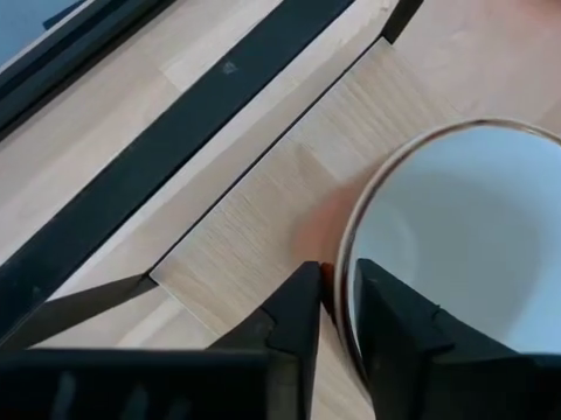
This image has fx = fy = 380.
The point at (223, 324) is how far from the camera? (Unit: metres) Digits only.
0.212
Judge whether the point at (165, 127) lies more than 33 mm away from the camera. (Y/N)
Y.
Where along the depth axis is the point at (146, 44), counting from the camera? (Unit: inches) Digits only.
10.4
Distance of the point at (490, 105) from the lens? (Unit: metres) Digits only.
0.277
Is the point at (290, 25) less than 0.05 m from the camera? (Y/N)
N.
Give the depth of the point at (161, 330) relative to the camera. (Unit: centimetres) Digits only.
25.1
